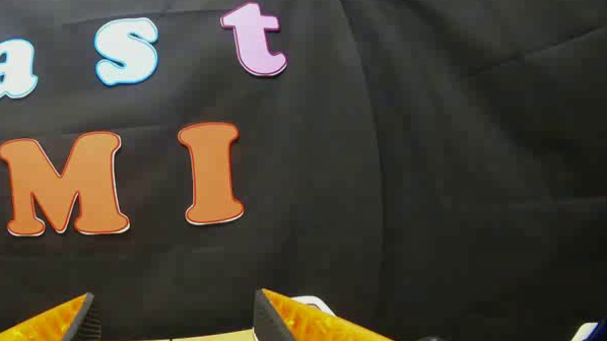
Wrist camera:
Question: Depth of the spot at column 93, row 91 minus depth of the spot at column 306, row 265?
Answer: Looks like -21.2 centimeters.

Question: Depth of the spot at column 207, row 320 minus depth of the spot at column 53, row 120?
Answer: Looks like 15.4 centimeters.

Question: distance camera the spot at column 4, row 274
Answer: It's roughly 57.9 centimeters from the lens.

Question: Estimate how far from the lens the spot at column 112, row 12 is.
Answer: Approximately 75.1 centimeters.

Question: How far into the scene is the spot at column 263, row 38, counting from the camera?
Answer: Estimated at 91.6 centimeters.

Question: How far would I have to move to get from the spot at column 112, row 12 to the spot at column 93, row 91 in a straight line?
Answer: Around 31.4 centimeters.

